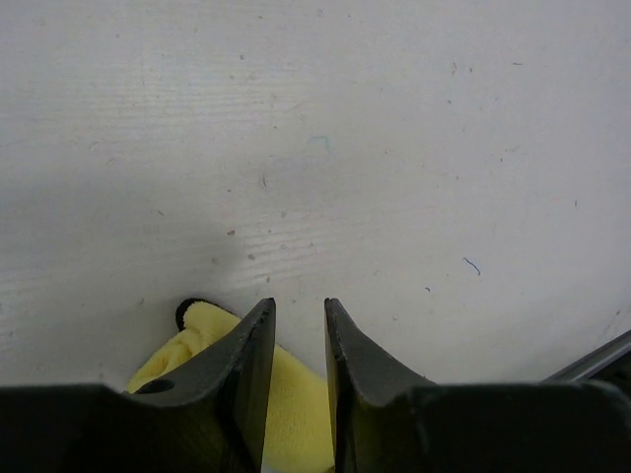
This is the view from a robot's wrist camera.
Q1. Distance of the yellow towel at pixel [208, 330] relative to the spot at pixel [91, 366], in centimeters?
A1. 5 cm

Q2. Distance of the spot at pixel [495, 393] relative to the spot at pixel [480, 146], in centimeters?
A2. 26 cm

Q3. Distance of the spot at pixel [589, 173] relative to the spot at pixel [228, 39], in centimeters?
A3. 32 cm

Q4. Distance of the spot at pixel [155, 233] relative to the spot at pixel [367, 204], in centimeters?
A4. 11 cm

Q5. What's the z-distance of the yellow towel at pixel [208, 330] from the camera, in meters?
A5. 0.17 m

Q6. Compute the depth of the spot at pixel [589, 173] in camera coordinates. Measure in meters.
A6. 0.33 m

